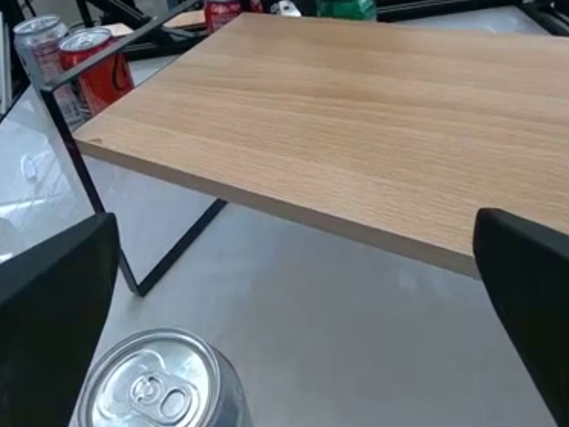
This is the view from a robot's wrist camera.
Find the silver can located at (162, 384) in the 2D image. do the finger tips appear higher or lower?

higher

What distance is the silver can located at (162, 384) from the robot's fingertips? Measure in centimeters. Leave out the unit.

10.8

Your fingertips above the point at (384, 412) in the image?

yes

